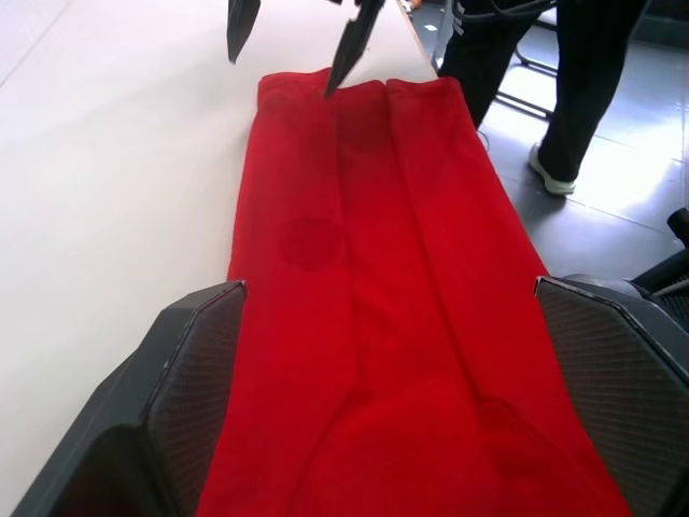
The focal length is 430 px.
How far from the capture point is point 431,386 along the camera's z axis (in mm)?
201

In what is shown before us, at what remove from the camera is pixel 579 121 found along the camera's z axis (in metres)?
0.987

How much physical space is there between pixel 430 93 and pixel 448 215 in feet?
0.442

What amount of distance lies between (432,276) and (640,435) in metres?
0.181

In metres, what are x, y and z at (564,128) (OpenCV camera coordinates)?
(0.532, -0.312, 1.012)

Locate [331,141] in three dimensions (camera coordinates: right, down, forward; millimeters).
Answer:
(-10, -87, 318)

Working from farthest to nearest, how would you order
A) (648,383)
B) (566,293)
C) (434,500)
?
1. (434,500)
2. (566,293)
3. (648,383)

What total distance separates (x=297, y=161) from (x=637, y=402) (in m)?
0.265

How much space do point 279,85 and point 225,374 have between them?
0.318 m

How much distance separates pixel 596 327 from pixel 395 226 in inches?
7.76

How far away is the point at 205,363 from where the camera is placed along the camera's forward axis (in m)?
0.072

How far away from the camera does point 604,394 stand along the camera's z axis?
0.074m

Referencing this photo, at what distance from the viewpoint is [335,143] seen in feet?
1.042

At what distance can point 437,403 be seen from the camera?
0.195m

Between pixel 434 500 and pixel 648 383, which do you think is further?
pixel 434 500

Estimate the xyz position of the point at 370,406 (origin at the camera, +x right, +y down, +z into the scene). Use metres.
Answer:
(0.012, 0.068, 0.194)

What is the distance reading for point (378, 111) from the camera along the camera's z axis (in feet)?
1.137

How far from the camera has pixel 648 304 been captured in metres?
0.073

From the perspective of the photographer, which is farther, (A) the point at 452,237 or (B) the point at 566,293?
(A) the point at 452,237

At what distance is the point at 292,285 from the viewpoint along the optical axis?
0.238m

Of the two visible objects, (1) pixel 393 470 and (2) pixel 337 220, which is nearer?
(1) pixel 393 470

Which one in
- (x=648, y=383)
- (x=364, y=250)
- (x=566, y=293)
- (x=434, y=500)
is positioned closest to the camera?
(x=648, y=383)

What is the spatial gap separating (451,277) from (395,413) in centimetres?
8.9
